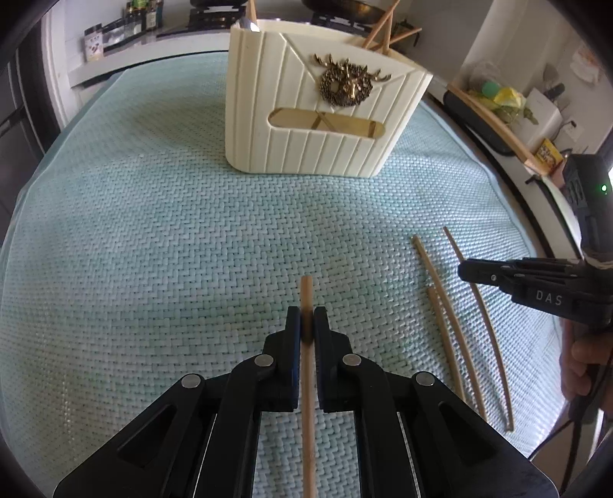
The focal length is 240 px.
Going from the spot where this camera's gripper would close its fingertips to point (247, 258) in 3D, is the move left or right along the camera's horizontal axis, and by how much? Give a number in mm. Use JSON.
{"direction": "left", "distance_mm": 39}

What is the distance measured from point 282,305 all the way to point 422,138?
36.4cm

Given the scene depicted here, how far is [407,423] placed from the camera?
0.058 meters

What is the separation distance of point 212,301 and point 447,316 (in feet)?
0.595

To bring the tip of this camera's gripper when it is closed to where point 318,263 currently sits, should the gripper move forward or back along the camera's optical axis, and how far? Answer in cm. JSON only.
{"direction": "forward", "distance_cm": 4.0}

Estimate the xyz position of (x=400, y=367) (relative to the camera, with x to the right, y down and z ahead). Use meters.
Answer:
(0.067, 0.079, 0.141)

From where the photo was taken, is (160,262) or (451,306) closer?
(160,262)

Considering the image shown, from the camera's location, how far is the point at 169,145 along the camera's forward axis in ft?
0.659

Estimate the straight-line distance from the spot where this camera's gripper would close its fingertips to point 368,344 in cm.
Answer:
5.3

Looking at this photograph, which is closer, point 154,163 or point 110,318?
point 110,318

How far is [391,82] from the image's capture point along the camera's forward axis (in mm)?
133

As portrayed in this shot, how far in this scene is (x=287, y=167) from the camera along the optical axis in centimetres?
20.0

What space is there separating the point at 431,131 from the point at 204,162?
16.05 inches

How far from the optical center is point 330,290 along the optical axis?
162mm

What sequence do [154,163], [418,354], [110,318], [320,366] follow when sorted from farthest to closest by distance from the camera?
[154,163], [418,354], [110,318], [320,366]

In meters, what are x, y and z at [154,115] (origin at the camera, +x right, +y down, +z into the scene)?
(-0.197, -0.182, 0.227)

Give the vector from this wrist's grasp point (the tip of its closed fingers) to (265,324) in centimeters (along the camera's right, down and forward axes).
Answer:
(-2.4, 0.9, 1.1)

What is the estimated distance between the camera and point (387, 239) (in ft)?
0.635

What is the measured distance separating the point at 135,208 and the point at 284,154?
0.445 feet

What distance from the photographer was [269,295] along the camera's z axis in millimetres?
152

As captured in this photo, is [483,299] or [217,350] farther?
[483,299]

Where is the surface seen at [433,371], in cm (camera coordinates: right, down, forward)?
(9.6, 8.8, 14.1)

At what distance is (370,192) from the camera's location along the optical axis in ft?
0.737

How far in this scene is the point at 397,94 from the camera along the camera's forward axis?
0.467 feet

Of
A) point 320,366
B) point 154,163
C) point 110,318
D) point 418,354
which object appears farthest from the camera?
point 154,163

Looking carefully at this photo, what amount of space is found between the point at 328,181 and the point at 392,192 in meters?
0.075

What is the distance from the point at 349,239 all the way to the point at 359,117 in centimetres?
10.0
